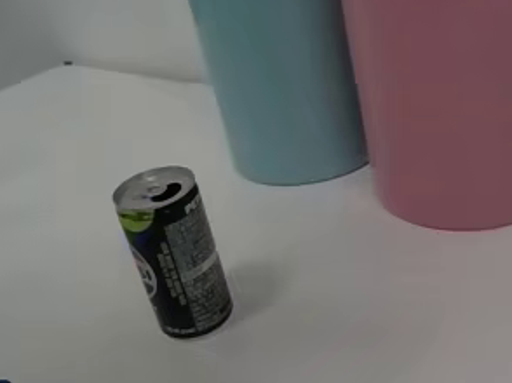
Compute the real length of the can. Answer: 11.1 centimetres.
open gripper how much for the can? Answer: 4.9 centimetres.
How far does the can lie from the point of view of this shot? Answer: 41.5 centimetres.
